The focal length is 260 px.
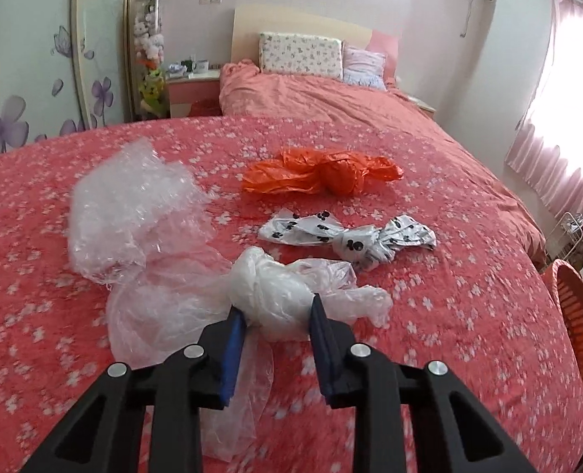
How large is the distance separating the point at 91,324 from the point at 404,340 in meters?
0.19

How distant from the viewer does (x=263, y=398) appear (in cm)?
10.8

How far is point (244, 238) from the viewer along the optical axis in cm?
18.1

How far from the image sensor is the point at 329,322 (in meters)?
0.09

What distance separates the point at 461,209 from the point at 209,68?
7.024 ft

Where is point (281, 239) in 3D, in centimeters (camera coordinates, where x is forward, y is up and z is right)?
(18.0, -0.2, -0.7)

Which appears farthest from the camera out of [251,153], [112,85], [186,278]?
[112,85]

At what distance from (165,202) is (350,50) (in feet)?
7.60

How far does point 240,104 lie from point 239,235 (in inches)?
47.23

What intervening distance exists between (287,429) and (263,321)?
5.9 centimetres

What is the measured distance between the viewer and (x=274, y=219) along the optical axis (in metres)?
0.20

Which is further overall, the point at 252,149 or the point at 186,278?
the point at 252,149

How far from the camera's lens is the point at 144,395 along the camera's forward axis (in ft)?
0.19

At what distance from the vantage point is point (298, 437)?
9.8 centimetres

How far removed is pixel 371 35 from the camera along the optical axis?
1.74 m

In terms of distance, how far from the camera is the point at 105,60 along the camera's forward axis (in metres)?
1.12

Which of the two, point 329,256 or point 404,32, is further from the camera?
point 404,32

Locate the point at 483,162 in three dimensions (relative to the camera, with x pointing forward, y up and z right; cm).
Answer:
(220.8, 81.9, 213.6)

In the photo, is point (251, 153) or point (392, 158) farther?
point (392, 158)

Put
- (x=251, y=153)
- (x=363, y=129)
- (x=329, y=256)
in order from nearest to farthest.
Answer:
(x=329, y=256) < (x=251, y=153) < (x=363, y=129)

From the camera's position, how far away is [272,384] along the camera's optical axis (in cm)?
11.6

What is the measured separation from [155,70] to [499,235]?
2.24 metres

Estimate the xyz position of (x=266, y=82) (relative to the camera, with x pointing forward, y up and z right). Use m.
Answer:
(1.423, 0.967, -0.149)
